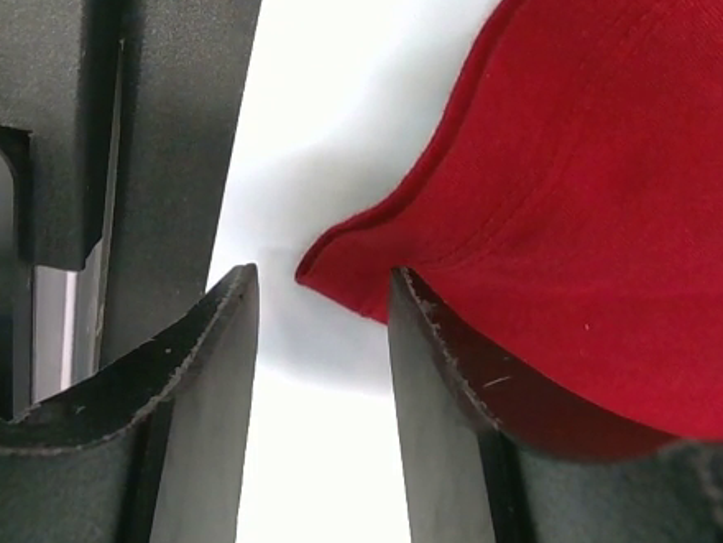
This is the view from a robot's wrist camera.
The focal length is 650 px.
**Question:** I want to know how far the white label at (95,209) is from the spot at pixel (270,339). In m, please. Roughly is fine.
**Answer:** not in view

**Question:** Find a dark red t-shirt. Give the pixel, then the depth in m.
**Answer:** (640,188), 0.16 metres

